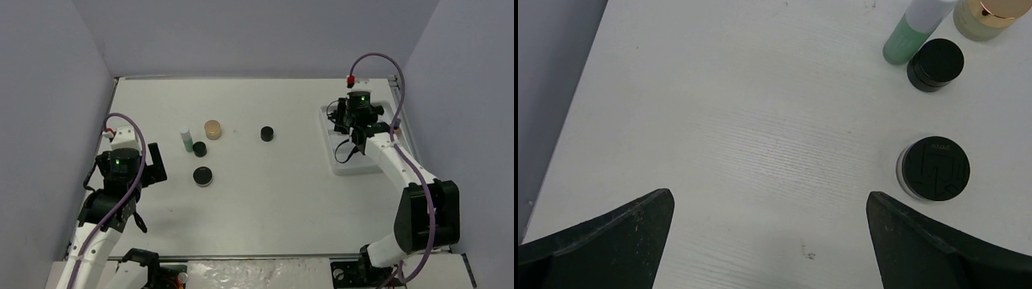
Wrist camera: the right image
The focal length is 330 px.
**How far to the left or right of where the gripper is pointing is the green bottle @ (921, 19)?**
right 4.6 in

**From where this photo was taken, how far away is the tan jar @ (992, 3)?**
12.1 in

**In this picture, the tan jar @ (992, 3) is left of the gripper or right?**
right

